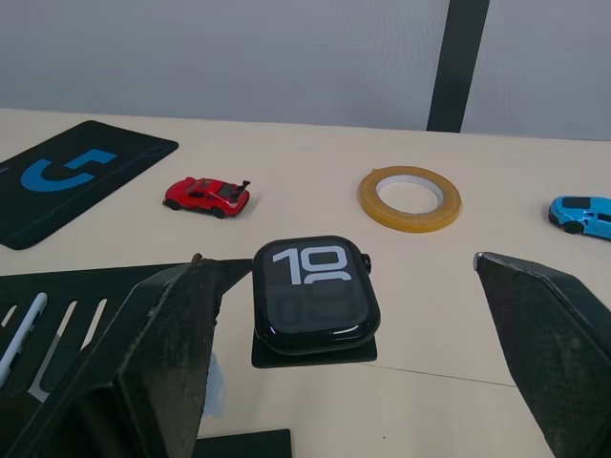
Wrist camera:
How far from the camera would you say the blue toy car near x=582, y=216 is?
About 377 millimeters.
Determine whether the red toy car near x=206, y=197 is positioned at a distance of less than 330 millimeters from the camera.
no
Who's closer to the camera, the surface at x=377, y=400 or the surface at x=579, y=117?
The surface at x=377, y=400 is closer to the camera.
